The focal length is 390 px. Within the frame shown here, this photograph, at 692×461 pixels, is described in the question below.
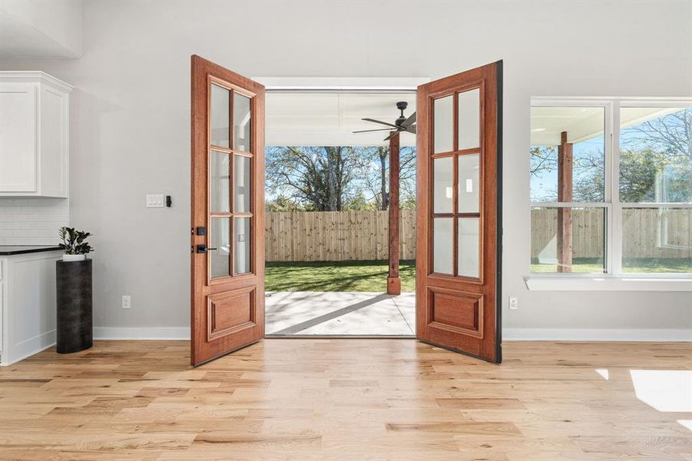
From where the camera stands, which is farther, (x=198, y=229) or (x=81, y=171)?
(x=81, y=171)

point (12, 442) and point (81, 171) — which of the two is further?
point (81, 171)

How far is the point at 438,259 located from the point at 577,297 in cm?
142

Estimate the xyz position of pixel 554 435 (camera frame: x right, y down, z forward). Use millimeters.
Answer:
(1099, 1077, 2049)

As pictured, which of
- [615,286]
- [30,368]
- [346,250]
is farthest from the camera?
[346,250]

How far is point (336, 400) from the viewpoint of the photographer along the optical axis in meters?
2.43

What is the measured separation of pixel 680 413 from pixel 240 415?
2.58 meters

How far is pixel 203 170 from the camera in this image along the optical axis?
3.02 meters

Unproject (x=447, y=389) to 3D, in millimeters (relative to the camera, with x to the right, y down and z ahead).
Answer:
(677, 1060, 2602)

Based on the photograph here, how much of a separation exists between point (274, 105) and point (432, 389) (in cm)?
501

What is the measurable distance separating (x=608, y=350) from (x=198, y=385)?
3374 millimetres

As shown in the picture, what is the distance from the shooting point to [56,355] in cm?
326

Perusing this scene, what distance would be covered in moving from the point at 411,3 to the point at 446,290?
2686 millimetres

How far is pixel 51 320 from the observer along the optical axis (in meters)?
3.49

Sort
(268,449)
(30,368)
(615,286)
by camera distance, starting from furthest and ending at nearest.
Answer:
(615,286), (30,368), (268,449)

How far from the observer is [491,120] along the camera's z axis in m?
3.12

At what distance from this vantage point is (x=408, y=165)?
11.0 meters

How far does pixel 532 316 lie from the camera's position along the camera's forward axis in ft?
12.1

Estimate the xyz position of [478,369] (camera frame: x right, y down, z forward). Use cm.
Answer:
(101, 106, 297)

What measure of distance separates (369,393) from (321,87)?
2717mm

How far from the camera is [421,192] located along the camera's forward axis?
3.59 m

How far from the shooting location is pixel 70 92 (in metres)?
3.66

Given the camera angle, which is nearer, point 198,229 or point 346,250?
point 198,229
